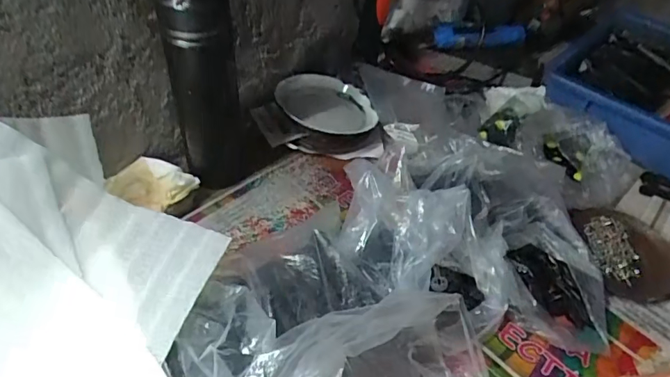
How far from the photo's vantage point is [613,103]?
0.643 metres

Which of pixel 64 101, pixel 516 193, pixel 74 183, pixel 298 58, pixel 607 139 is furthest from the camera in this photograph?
pixel 298 58

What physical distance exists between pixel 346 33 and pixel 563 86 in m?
0.318

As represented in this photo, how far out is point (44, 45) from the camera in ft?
1.388

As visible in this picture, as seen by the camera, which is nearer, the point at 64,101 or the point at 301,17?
the point at 64,101

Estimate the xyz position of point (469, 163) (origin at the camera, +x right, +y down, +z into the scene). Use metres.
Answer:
(0.139, -0.025, 0.490)

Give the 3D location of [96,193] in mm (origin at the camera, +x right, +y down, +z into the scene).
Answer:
(-215, 5, 427)

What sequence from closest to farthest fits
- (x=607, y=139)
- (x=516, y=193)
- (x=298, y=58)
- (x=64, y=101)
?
(x=64, y=101), (x=516, y=193), (x=607, y=139), (x=298, y=58)

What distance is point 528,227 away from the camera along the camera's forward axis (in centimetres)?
49.8

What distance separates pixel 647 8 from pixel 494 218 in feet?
2.860

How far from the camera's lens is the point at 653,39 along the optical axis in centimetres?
81.2

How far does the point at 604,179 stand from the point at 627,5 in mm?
699

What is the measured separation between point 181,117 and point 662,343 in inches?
21.55

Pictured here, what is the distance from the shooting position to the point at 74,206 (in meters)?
0.411

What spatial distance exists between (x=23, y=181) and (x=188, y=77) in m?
0.176

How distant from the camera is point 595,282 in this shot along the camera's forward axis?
48.9 centimetres

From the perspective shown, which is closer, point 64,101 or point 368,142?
point 64,101

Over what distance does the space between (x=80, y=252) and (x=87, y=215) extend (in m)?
0.032

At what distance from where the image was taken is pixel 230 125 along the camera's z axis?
54.6 cm

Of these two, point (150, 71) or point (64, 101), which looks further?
point (150, 71)

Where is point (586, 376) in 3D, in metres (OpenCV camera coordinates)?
(0.233, 0.175, 0.441)

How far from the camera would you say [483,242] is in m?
0.475

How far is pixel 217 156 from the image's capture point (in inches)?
22.30
